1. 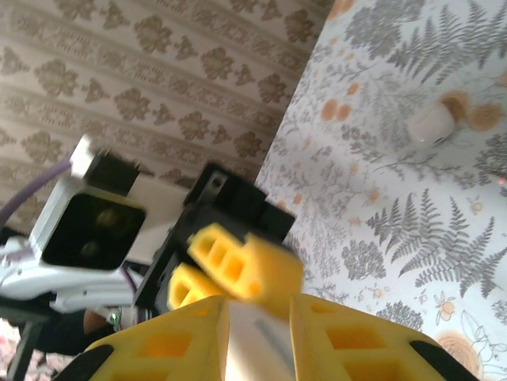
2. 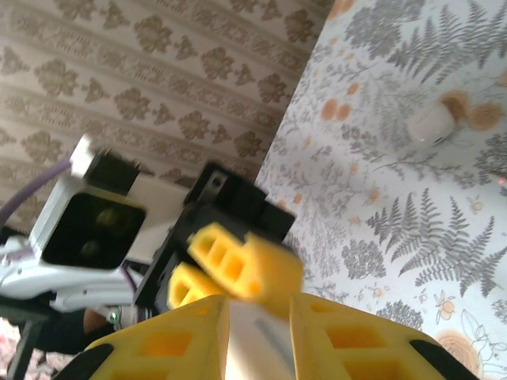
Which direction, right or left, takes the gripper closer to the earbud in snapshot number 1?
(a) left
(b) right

b

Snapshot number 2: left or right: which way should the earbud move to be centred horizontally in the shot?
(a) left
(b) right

a

